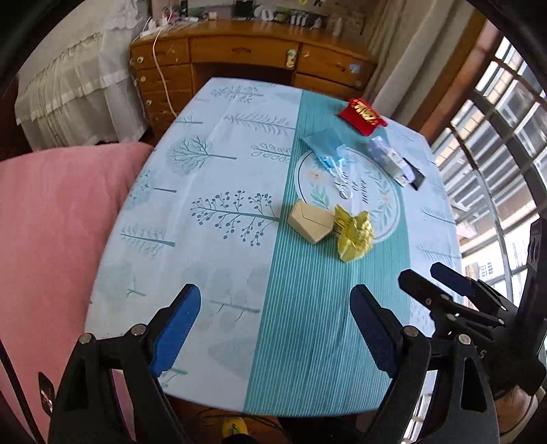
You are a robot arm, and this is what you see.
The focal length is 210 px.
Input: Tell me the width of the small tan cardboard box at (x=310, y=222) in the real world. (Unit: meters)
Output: 0.061
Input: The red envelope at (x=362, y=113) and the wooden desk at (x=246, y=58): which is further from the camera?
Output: wooden desk
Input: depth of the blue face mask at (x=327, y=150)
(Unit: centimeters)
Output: 31.7
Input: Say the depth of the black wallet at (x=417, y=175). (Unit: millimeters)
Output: 372
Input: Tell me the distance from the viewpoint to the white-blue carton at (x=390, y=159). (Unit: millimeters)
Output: 340
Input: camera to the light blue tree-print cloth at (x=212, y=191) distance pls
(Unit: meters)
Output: 0.295
